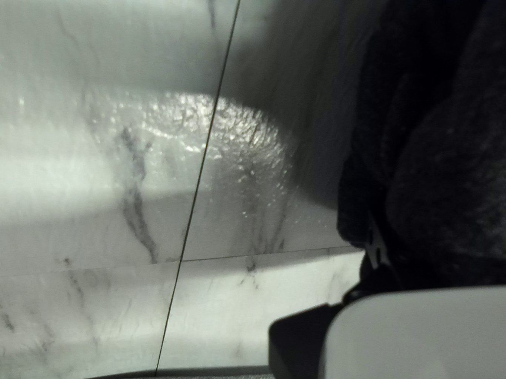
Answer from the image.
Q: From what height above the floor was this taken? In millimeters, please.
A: roughly 131 millimetres
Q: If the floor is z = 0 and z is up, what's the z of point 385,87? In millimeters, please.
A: roughly 38 millimetres
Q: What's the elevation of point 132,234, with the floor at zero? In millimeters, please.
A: roughly 0 millimetres
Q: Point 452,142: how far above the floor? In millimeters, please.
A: roughly 74 millimetres
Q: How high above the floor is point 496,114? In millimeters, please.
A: roughly 79 millimetres
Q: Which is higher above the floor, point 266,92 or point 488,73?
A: point 488,73
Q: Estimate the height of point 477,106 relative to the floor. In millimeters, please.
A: roughly 74 millimetres
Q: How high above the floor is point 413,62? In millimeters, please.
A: roughly 44 millimetres
